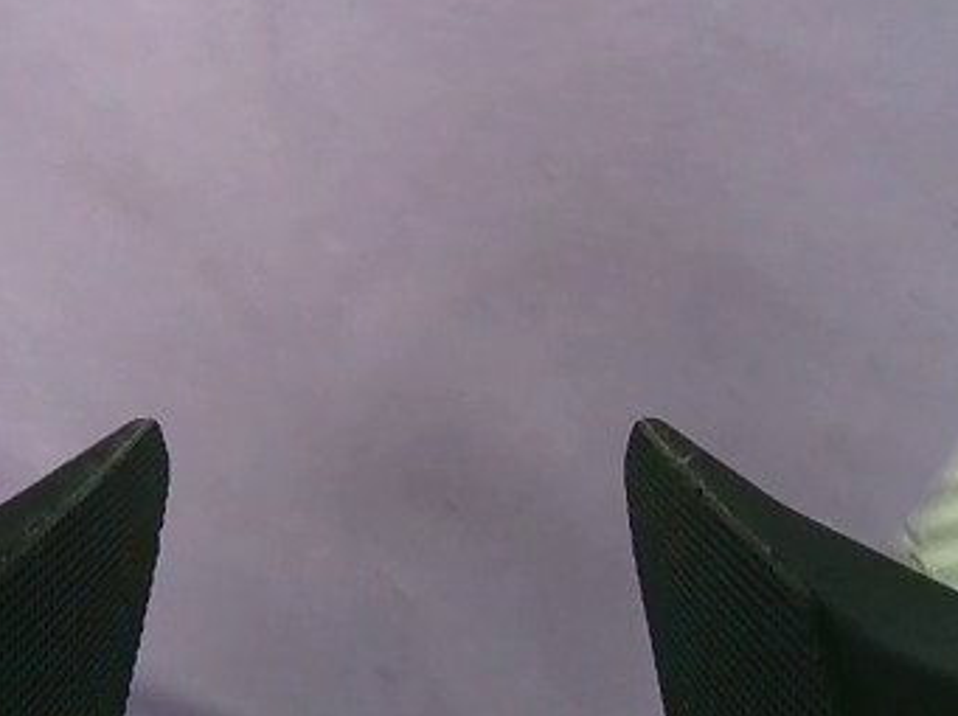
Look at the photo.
How far should the hand move laterally to line up with the cloth @ (x=386, y=54), in centimeters? Positive means left.
0.2
Depth to the cloth @ (x=386, y=54), please. Give it in centimeters.
20.5
